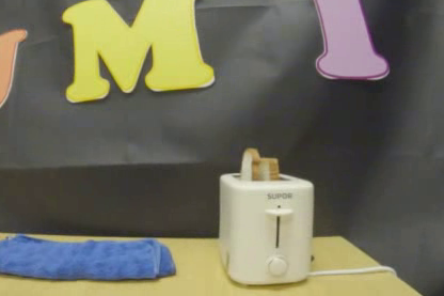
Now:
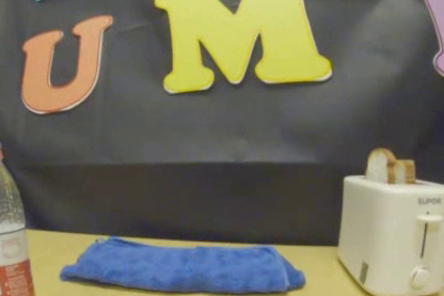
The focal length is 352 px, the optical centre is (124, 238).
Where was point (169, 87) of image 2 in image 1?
[70, 96]
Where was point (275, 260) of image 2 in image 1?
[154, 250]
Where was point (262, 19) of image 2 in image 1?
[154, 31]
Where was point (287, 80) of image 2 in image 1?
[173, 88]
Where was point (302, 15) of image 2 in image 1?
[192, 26]
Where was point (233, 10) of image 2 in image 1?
[129, 23]
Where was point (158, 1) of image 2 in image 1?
[65, 16]
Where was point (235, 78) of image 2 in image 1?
[127, 87]
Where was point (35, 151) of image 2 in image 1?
out of view
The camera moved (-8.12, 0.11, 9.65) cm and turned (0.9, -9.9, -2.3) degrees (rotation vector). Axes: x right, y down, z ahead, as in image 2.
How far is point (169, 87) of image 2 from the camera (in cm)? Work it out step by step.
Same point in image 1: (70, 96)
Lens distortion: too large to triangulate
Estimated depth ~ 75.7 cm
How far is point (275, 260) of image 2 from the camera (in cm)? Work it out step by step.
Same point in image 1: (154, 250)
Lens distortion: too large to triangulate
Estimated depth ~ 50.1 cm
